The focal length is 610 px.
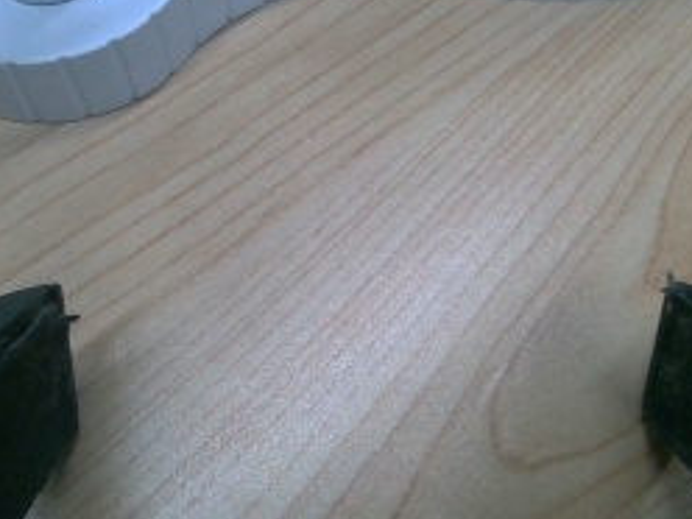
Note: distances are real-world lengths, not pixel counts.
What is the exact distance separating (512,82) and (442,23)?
2.2 centimetres

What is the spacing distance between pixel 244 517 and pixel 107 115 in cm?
8.3

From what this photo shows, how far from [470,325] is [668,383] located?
1.20 inches

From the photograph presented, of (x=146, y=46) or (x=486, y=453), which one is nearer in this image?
(x=486, y=453)

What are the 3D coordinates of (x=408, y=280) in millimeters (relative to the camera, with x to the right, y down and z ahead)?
(11, 4, 108)

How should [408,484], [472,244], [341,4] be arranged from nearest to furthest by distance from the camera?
[408,484]
[472,244]
[341,4]

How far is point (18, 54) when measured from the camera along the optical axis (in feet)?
0.36

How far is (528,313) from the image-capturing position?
0.11 m

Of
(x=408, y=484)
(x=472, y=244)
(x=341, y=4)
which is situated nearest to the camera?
(x=408, y=484)

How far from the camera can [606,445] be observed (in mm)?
97

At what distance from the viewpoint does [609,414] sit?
99 mm

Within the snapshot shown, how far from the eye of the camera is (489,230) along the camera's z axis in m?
0.11

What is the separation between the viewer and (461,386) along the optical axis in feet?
0.33

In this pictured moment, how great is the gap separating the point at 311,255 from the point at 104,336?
38mm

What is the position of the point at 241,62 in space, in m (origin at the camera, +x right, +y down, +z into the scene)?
(-0.023, -0.042, 0.130)

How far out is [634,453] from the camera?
9.6 cm

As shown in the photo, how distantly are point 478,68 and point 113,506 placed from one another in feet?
0.36

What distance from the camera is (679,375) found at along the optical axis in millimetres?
83

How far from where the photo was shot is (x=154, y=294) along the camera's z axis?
0.10 m

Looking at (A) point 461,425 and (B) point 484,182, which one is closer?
(A) point 461,425

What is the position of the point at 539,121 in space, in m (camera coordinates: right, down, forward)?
(0.039, -0.028, 0.127)
